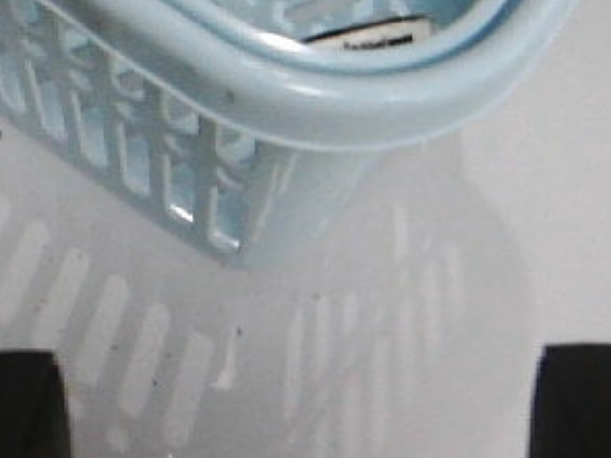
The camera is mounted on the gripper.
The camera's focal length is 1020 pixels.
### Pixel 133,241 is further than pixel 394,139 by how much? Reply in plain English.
About 6.5 inches further away.

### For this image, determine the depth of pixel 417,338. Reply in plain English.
The camera is 15.6 inches from pixel 417,338.

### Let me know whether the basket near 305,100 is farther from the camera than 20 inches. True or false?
false

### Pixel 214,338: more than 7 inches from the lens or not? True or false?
true

